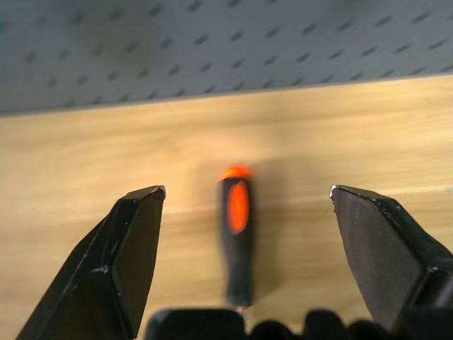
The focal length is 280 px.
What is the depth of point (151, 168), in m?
0.221
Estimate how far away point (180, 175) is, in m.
0.214
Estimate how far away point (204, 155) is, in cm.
21.9
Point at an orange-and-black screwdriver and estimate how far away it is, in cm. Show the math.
Position in the image: (236, 197)
Endpoints: (222, 238), (253, 237)
Span in the image = sqrt((253 - 222)^2 + (238 - 237)^2) = 31 px
Physical span: about 1.9 cm
Depth = focal length * physical span / span in the image = 280 * 1.9 / 31 = 17.2 cm
